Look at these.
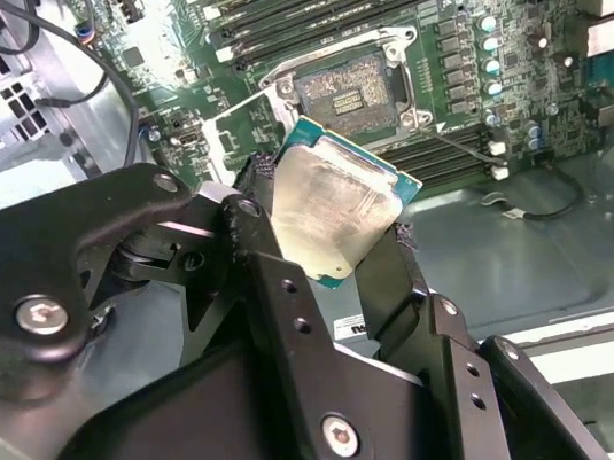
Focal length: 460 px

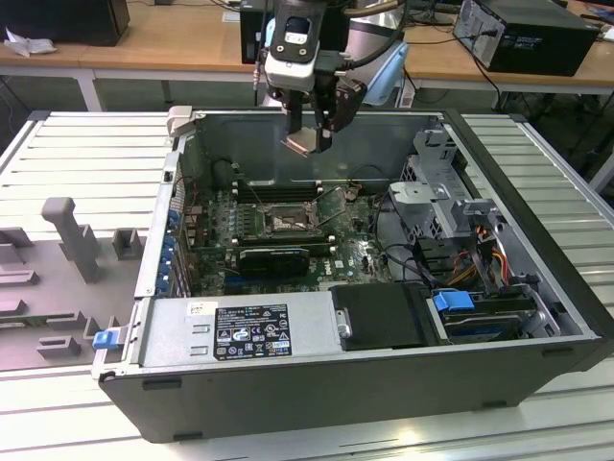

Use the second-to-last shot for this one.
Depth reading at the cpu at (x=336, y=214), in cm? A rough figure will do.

15 cm

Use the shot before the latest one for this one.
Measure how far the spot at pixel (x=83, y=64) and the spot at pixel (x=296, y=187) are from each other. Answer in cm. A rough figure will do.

24 cm

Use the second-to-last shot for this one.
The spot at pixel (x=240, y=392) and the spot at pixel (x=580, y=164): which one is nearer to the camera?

The spot at pixel (x=240, y=392)

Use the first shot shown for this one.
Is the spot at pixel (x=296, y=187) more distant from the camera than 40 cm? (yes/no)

No

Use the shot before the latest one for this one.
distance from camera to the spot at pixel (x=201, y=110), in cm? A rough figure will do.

31 cm

